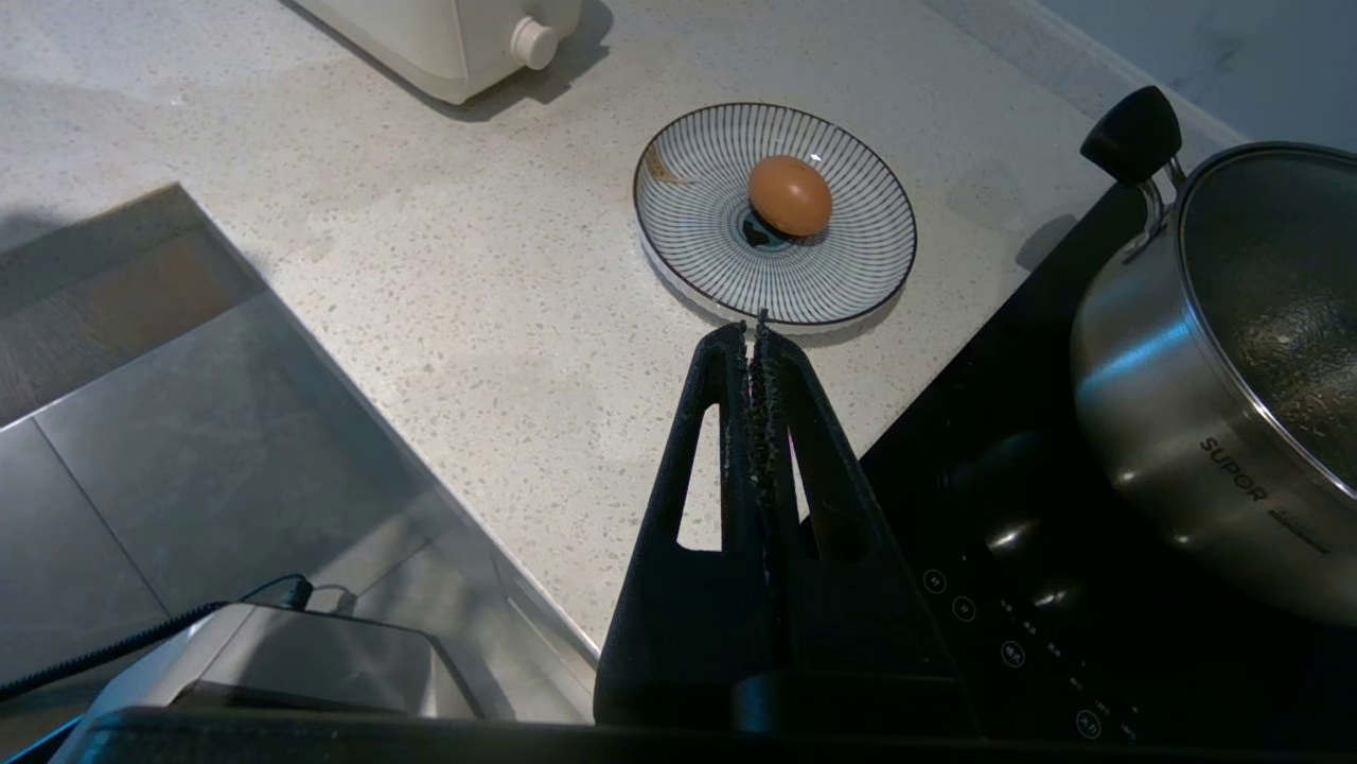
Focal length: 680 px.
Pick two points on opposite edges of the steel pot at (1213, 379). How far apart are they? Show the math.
Physical size: about 22.3 cm
Edge pixels: (1213, 156), (1213, 571)
Size in the image = 571 - 156 = 415 px
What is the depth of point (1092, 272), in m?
0.483
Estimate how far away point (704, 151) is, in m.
0.470
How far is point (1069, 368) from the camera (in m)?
0.436
